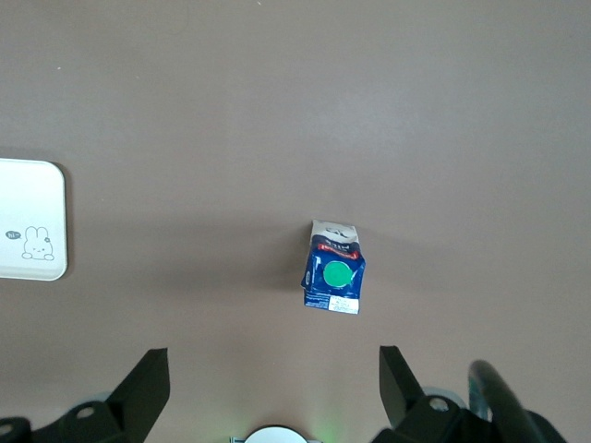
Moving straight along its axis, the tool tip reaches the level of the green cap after 28.2 centimeters.
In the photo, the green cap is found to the right of the gripper.
